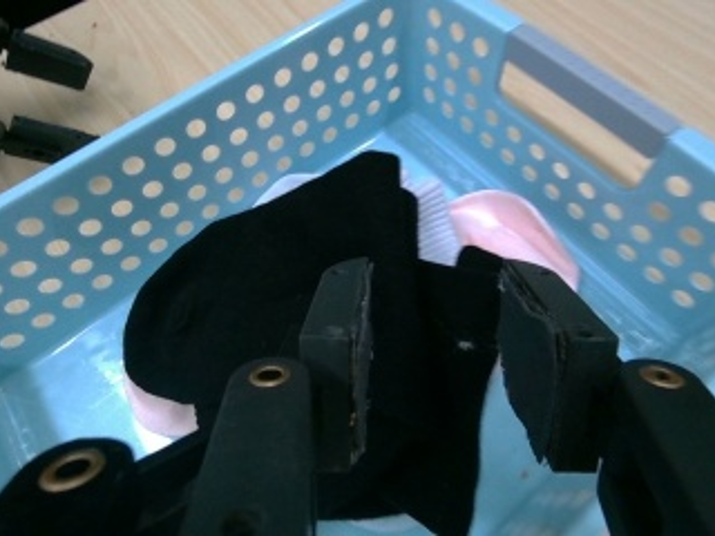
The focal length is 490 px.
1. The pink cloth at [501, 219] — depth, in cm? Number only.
23.6
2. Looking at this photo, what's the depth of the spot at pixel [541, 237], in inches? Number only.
9.0
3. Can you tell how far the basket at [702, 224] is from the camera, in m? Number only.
0.170
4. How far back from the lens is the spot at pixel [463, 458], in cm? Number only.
17.6
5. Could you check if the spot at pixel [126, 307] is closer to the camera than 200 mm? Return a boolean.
False
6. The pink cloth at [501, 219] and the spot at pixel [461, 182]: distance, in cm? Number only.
4.1
